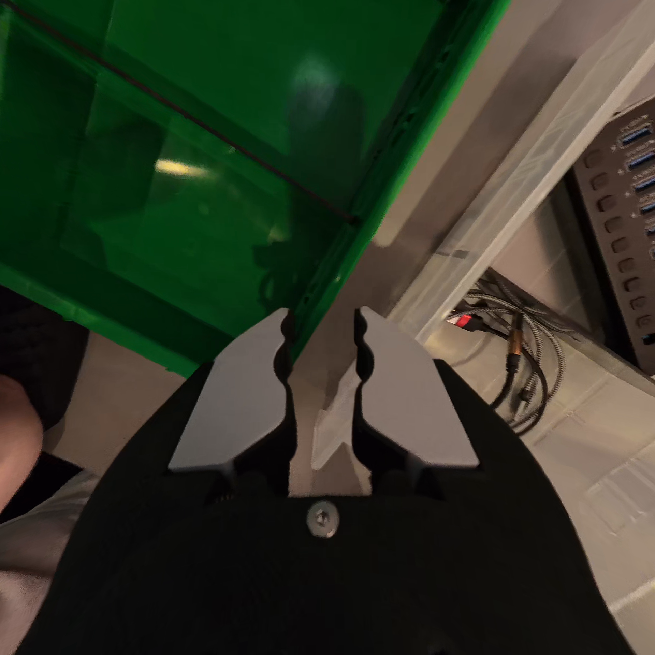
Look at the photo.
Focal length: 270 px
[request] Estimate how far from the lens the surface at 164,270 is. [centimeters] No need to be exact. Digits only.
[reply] 22
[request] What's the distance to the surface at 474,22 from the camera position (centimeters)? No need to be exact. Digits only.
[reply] 10
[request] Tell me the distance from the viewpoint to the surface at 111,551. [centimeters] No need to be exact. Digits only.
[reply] 5
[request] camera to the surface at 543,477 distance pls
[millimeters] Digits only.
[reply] 61
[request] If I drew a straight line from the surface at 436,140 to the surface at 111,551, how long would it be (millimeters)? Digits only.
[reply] 238
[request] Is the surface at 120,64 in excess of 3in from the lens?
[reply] yes
